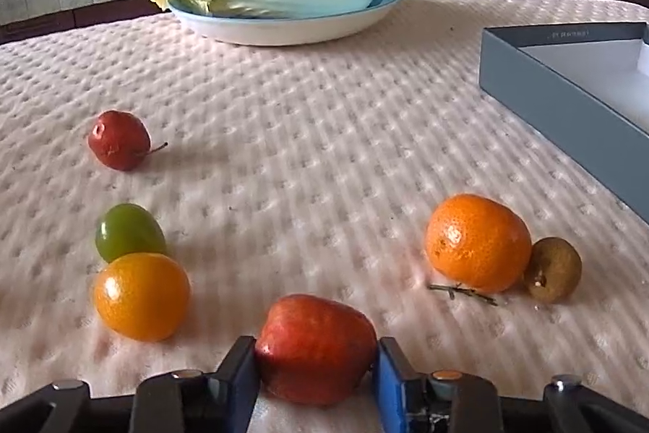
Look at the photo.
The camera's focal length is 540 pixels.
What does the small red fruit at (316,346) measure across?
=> I'd say 3.1 cm.
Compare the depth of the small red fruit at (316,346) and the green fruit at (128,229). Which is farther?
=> The green fruit is further.
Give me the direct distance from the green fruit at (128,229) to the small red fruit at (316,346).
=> I'd say 10.0 cm.
